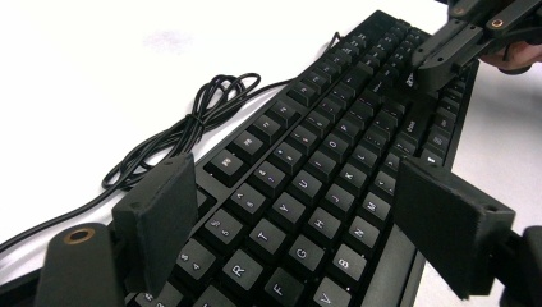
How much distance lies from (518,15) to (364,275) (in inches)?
6.58

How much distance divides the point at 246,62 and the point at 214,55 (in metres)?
0.029

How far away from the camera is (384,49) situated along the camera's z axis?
0.863 ft

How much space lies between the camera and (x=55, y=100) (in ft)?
0.606

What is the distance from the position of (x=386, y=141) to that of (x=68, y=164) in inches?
7.82

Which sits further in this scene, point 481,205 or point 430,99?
point 430,99

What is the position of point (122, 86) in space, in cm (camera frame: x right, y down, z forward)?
(-11.0, -5.0, 20.4)

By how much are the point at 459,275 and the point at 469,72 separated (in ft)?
0.932

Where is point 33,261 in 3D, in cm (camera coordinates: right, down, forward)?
(-10.8, 4.9, 12.6)

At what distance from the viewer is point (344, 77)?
0.223 metres

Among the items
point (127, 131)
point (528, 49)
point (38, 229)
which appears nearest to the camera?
point (38, 229)

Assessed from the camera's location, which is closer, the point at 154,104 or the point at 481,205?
the point at 481,205

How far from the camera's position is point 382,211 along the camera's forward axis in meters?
0.153

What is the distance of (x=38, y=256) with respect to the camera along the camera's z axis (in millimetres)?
128

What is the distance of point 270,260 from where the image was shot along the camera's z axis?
0.127 m

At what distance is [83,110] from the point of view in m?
0.183

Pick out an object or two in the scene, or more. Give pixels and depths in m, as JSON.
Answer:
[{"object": "letter keys", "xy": [301, 186], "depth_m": 0.152}]

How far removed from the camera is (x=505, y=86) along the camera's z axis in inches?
11.61
